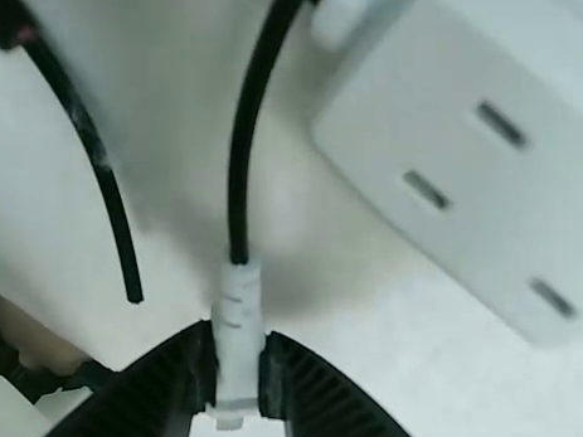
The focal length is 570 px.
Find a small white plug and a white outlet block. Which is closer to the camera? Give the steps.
Small white plug: pixel (238, 328), depth ≈ 12.2 cm
White outlet block: pixel (481, 116), depth ≈ 6.7 cm
Depths: 6.7 < 12.2
Closer: white outlet block
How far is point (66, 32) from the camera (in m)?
0.10
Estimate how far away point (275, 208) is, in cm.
11.4
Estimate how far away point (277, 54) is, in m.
0.09
